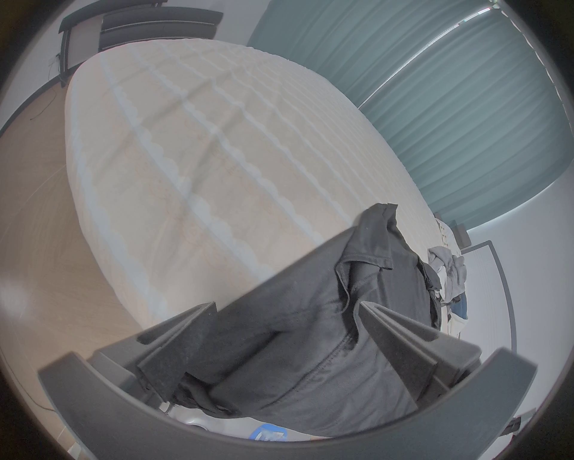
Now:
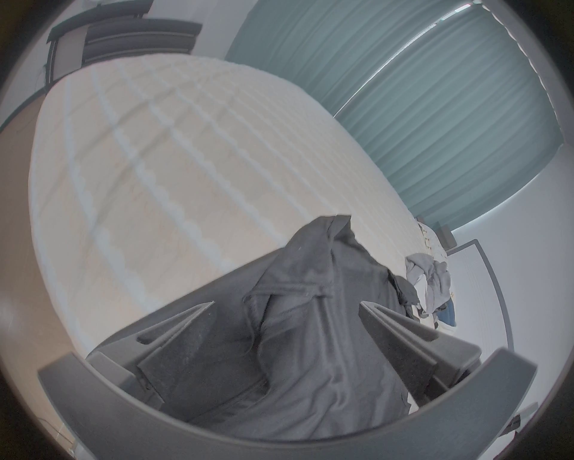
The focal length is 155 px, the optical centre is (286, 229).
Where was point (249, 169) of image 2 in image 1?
[315, 157]
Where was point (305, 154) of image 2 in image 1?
[349, 146]
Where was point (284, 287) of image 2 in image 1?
[364, 256]
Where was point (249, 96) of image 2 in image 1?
[294, 87]
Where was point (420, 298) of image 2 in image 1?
[442, 286]
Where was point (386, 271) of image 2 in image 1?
[416, 258]
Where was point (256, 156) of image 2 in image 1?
[317, 145]
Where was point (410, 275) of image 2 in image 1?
[432, 265]
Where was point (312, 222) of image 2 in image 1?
[371, 207]
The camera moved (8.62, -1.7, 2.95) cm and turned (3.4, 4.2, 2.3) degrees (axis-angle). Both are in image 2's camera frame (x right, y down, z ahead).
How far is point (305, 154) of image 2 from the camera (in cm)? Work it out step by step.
In image 1: (349, 146)
Lens distortion: too large to triangulate
Depth by eye ≈ 36.6 cm
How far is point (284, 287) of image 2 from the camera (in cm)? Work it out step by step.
In image 1: (364, 256)
Lens distortion: too large to triangulate
Depth by eye ≈ 15.7 cm
